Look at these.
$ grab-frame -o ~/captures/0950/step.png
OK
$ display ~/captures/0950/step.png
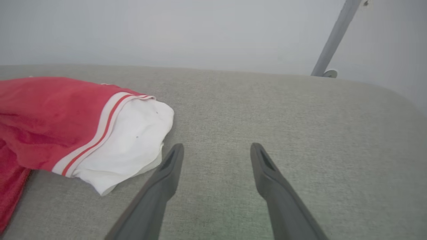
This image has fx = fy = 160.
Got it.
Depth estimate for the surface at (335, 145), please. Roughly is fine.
About 20 centimetres.
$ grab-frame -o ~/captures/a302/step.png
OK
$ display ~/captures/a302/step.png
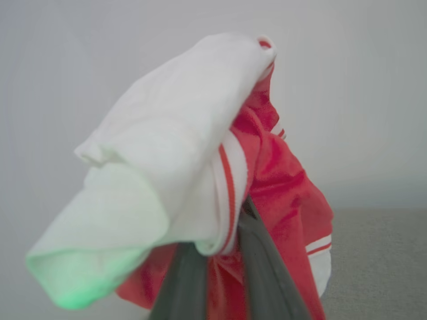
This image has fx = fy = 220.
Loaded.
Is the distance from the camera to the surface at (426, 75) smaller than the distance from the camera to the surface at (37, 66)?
Yes
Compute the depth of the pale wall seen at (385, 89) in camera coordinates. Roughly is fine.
The pale wall seen at (385, 89) sits about 35 centimetres away.
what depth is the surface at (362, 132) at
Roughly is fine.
The surface at (362, 132) sits about 41 centimetres away.
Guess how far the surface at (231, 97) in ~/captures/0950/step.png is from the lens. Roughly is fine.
Estimated at 26 centimetres.
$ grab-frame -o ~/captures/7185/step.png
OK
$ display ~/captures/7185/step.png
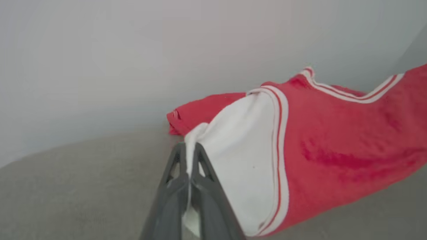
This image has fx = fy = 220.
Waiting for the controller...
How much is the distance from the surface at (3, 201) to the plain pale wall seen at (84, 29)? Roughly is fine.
Estimated: 26 centimetres.
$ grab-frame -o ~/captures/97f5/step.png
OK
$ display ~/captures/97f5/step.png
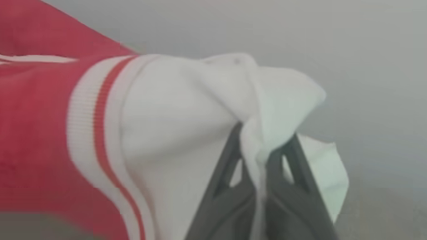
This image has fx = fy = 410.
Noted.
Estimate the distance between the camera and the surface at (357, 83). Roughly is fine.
I'd estimate 41 centimetres.
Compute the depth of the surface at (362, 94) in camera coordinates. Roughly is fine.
About 42 centimetres from the camera.
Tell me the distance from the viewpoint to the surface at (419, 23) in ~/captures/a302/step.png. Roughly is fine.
Estimated at 28 centimetres.
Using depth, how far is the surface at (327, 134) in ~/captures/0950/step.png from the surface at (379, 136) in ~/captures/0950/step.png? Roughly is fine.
It's about 8 centimetres.
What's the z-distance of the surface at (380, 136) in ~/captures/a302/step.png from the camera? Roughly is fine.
Looks like 40 centimetres.
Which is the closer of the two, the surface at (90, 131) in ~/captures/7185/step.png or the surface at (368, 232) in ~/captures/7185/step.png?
The surface at (368, 232) in ~/captures/7185/step.png is nearer.
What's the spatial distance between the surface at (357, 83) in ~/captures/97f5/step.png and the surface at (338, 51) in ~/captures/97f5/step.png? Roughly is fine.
My estimate is 4 centimetres.
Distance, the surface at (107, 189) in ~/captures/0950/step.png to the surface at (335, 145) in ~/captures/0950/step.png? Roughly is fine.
That's roughly 25 centimetres.
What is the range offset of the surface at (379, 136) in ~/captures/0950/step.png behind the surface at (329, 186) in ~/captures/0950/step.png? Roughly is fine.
Around 5 centimetres, I think.
